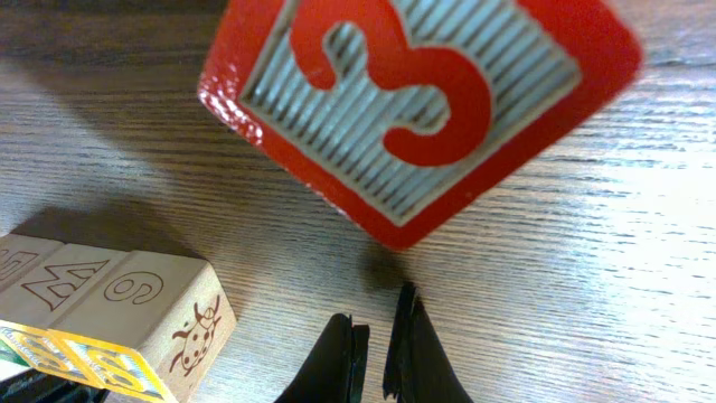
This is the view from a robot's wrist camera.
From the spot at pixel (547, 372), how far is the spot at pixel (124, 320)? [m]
0.11m.
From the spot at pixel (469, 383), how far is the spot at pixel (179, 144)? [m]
0.10m.
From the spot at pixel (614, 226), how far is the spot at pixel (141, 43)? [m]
0.10m.
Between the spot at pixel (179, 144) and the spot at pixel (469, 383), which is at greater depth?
The spot at pixel (469, 383).
